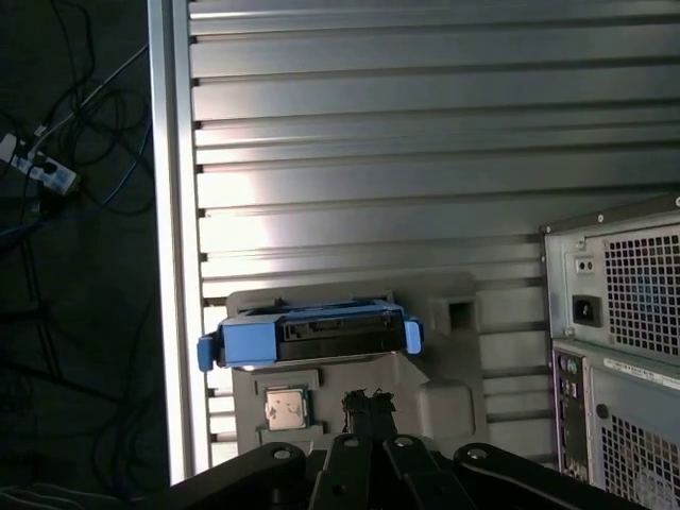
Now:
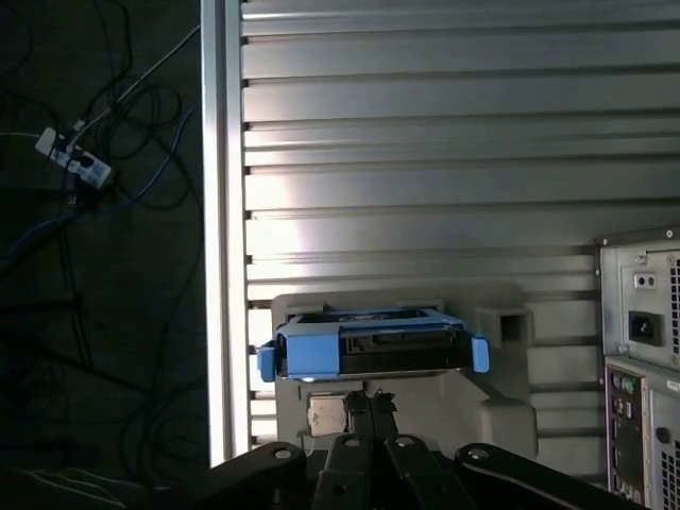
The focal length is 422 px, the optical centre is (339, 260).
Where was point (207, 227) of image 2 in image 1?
[160, 227]
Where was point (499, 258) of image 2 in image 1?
[450, 249]
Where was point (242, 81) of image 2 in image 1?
[192, 80]
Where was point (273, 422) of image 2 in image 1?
[232, 419]
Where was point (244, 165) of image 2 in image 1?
[196, 163]
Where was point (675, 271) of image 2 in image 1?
[609, 254]
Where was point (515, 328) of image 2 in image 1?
[466, 316]
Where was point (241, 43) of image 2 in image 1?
[190, 42]
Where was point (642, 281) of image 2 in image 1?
[582, 265]
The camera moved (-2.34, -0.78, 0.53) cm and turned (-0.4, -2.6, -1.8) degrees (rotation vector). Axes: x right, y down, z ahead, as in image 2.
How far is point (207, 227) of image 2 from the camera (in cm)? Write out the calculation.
Same point in image 1: (160, 227)
Lens distortion: small
Corrected for the turn = (160, 227) rotated by (0.4, 2.6, 1.8) degrees = (183, 219)
Shift in x = 183 - 207 = -24 px
Pixels from centre = 183 - 339 = -156 px
Depth = (focal length * move right - pixels from centre * move ahead) / shift = (422 * (-2.34) - (-156) * 0.53) / (-24) = (-987.48 - (-82.68)) / (-24) = -904.8 / (-24) = 37.7 cm
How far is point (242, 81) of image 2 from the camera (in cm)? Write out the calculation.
Same point in image 1: (192, 80)
Lens distortion: small
Corrected for the turn = (192, 80) rotated by (0.4, 2.6, 1.8) degrees = (218, 75)
Shift in x = 218 - 242 = -24 px
Pixels from centre = 218 - 339 = -121 px
Depth = (focal length * move right - pixels from centre * move ahead) / shift = (422 * (-2.34) - (-121) * 0.53) / (-24) = (-987.48 - (-64.13)) / (-24) = -923.35 / (-24) = 38.5 cm
